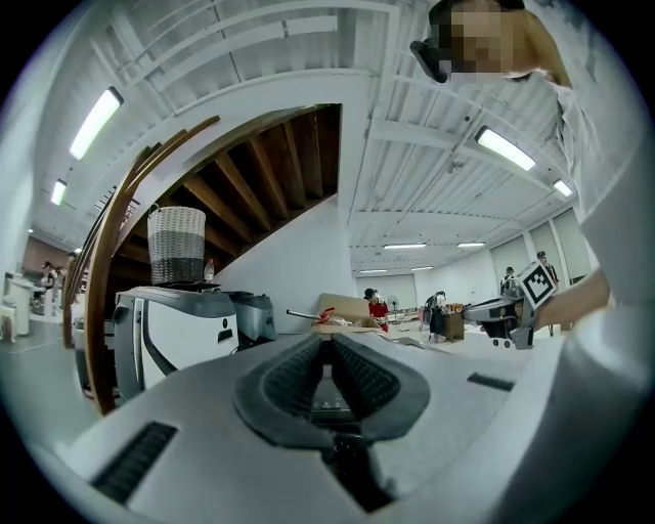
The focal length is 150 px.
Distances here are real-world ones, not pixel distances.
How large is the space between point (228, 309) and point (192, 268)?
0.316m

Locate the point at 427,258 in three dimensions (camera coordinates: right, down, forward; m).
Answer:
(3.641, -0.032, 4.936)

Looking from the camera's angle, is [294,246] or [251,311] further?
[294,246]

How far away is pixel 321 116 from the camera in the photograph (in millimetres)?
1073

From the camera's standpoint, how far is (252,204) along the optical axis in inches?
55.16

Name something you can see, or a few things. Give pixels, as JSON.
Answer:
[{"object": "woven basket", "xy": [176, 244]}]

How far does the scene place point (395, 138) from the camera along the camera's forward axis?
3.763 feet

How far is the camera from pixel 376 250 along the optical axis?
4341 mm

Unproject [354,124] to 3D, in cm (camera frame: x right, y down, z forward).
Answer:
(24.3, -112.3, 102.9)

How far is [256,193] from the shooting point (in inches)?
57.01

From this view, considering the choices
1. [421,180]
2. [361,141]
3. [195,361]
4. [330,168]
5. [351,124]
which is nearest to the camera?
[195,361]

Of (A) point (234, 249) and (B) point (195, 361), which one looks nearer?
(B) point (195, 361)

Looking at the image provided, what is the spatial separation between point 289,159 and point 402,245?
12.172 ft

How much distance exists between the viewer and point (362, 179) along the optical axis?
5.586 ft

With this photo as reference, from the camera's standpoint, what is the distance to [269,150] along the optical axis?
111.6 cm

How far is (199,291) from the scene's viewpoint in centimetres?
67.7

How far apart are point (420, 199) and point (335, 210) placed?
1.608 m

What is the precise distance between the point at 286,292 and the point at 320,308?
48.0 cm
